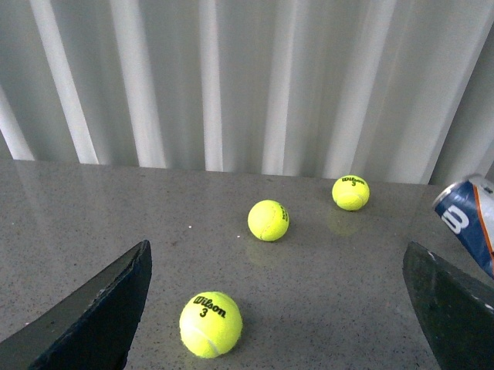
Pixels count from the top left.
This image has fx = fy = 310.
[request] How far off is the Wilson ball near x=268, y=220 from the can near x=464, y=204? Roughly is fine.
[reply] Roughly 0.26 m.
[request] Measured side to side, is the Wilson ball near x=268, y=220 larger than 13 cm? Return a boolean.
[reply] false
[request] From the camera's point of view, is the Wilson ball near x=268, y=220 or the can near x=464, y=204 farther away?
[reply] Looks like the Wilson ball.
